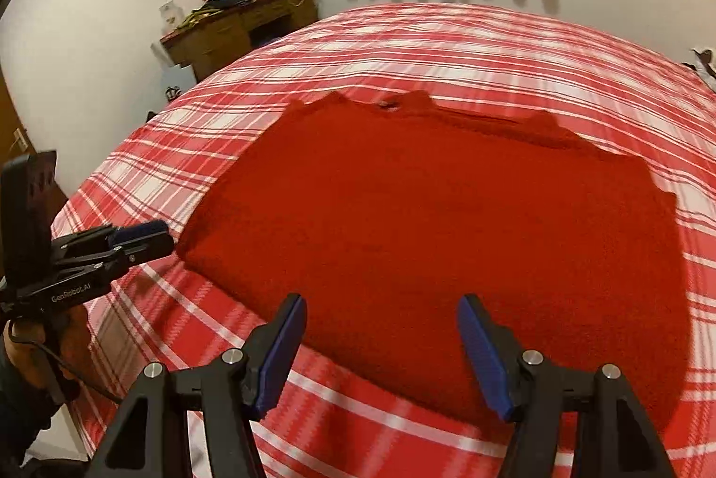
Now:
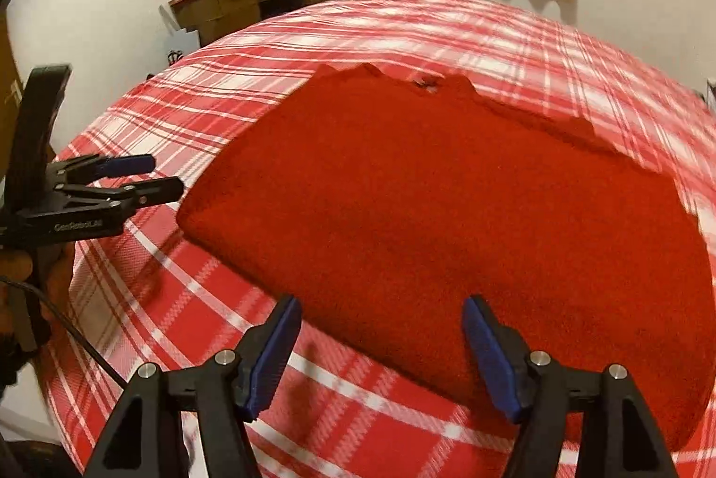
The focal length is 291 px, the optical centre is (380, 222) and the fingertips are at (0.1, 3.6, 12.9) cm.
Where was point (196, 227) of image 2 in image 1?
[195, 258]
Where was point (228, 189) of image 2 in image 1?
[220, 222]
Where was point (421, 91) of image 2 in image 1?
[384, 112]
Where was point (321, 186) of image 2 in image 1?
[303, 214]
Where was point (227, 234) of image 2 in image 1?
[224, 263]
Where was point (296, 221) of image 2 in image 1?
[284, 249]
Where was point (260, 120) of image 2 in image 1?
[239, 161]
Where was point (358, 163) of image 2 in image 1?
[334, 189]
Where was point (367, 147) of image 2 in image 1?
[340, 173]
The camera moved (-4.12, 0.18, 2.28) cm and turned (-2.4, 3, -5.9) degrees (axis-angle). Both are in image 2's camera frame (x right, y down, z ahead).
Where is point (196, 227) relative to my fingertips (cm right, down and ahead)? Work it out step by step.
Same point in image 1: (195, 258)
Lens distortion: too large to triangulate
Depth ~ 16.9 cm
Right of the camera ~ -12.5 cm
Down from the camera ~ 0.3 cm
Offset = (right, down, depth) - fingertips = (-12.5, 0.3, 16.9) - (0.1, 3.6, 12.9) = (-12.6, -3.3, 4.0) cm
Between the fingers? no
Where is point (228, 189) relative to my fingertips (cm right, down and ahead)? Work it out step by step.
Same point in image 1: (220, 222)
Lens distortion: too large to triangulate
Depth ~ 17.9 cm
Right of the camera ~ -10.4 cm
Down from the camera ~ -2.2 cm
Offset = (right, down, depth) - fingertips = (-10.4, -2.2, 17.9) - (0.1, 3.6, 12.9) = (-10.5, -5.8, 5.0) cm
Between the fingers? no
